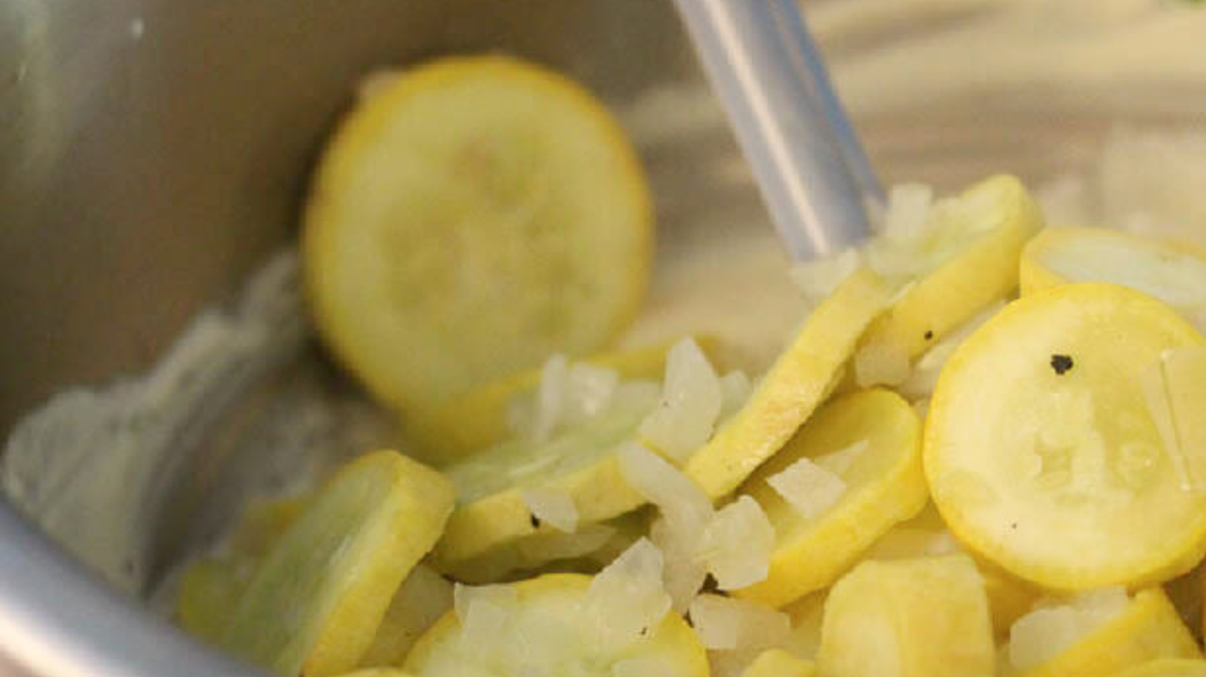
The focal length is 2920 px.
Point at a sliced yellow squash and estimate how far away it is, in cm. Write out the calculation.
Pixel: (472, 229)
Edges: (324, 335), (617, 128)
Apparent span = √((617 − 324)² + (335 − 128)²) = 359 px
Real span ≈ 4.8 cm
Depth = focal length × real span ÷ apparent span = 2920 × 4.8 ÷ 359 = 39.0 cm
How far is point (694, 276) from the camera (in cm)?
41.5
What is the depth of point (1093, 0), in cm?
40.5
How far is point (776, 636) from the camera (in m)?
0.32
